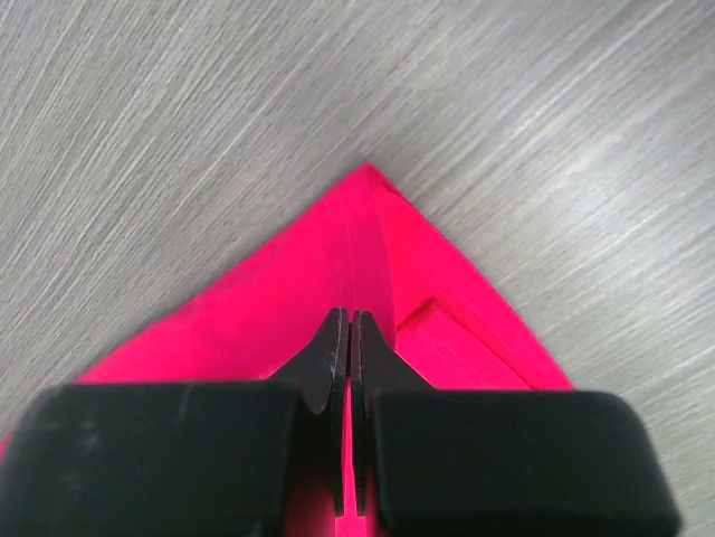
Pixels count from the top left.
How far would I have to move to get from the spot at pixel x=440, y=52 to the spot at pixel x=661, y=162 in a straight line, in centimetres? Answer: 10.5 cm
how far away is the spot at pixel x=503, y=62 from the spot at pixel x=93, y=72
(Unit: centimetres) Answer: 20.1 cm
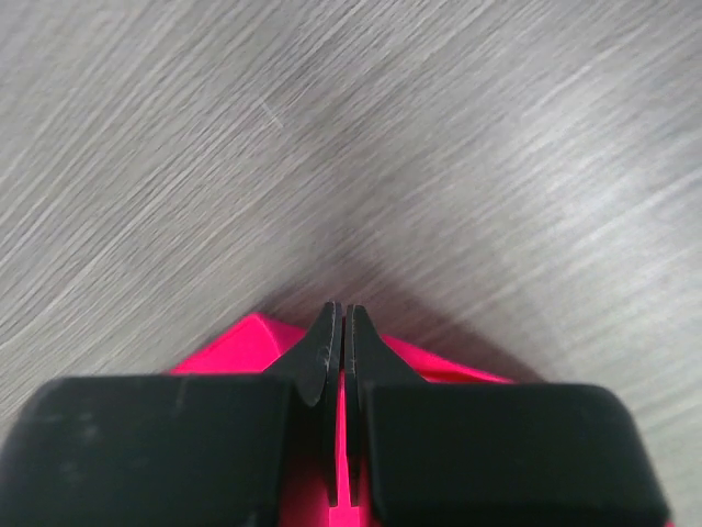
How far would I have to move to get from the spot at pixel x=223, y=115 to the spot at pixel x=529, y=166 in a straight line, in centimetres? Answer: 12.8 cm
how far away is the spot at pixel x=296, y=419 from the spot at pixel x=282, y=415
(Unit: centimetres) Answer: 0.5 cm
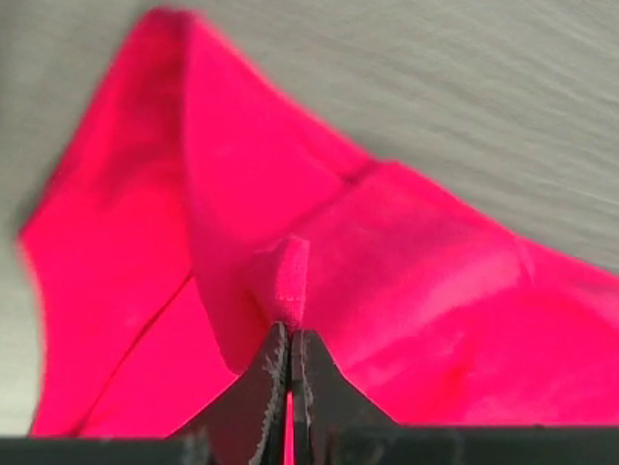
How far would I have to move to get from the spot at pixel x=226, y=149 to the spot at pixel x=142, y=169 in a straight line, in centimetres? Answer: 3.9 cm
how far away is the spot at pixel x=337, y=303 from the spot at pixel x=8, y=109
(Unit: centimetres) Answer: 17.3 cm
